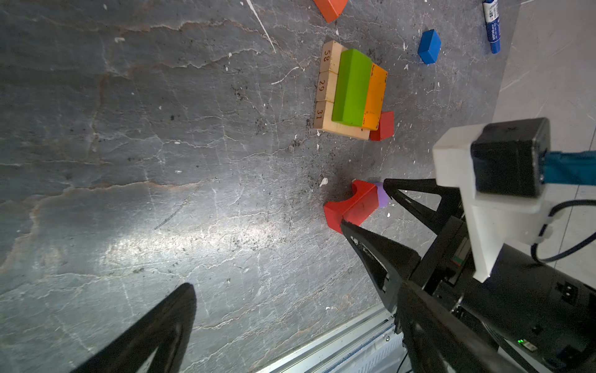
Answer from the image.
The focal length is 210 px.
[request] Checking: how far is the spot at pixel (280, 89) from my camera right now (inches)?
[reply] ~7.1 in
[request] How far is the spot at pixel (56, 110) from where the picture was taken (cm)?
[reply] ~10.8 cm
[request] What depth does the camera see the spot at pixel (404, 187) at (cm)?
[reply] ~22.7 cm
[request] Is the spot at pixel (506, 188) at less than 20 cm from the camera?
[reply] Yes
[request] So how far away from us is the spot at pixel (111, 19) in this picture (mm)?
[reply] ~114 mm
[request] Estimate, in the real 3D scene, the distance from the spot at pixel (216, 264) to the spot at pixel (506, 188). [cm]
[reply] ~19.8 cm
